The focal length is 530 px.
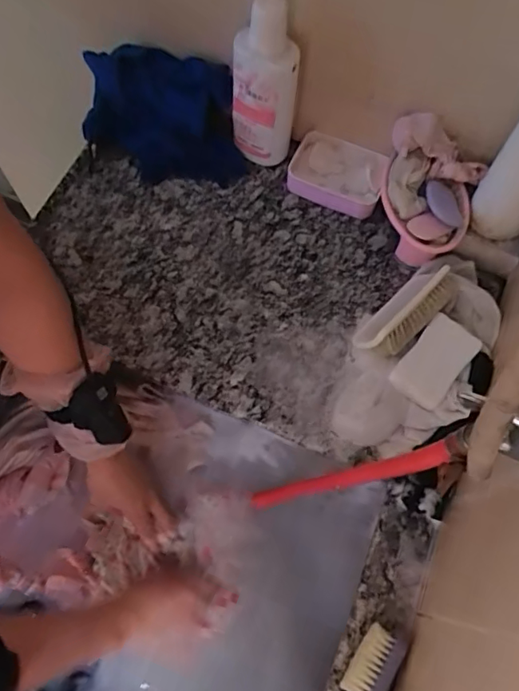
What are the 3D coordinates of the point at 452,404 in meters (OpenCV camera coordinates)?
(0.215, 0.066, 0.590)

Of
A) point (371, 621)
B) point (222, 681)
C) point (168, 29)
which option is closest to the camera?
point (371, 621)

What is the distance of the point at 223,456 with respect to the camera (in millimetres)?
700

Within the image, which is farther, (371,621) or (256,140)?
(256,140)

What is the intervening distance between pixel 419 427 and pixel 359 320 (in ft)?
0.490

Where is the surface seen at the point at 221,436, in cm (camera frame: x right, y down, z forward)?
(-5.1, 12.2, 71.0)

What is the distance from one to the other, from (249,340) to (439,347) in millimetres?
224

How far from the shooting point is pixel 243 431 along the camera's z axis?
28.09 inches

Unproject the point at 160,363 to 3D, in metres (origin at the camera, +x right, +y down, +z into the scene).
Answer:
(-0.118, 0.021, 0.627)

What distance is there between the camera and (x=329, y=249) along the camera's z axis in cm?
69.8

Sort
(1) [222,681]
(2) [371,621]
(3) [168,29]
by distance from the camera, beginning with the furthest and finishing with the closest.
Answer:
(3) [168,29] > (1) [222,681] > (2) [371,621]

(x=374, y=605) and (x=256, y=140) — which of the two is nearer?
(x=374, y=605)

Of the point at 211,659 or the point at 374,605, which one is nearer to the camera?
the point at 374,605

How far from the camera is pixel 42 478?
2.227ft

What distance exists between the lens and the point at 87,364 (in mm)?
499

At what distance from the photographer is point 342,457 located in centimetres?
60.8

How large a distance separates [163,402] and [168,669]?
0.321 metres

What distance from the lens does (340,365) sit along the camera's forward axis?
0.636 meters

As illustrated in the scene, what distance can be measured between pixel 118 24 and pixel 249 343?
0.455 m

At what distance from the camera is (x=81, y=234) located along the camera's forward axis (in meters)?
0.694

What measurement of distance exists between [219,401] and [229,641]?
0.966 ft

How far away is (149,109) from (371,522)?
61.6 centimetres

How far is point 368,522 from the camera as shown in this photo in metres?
0.684
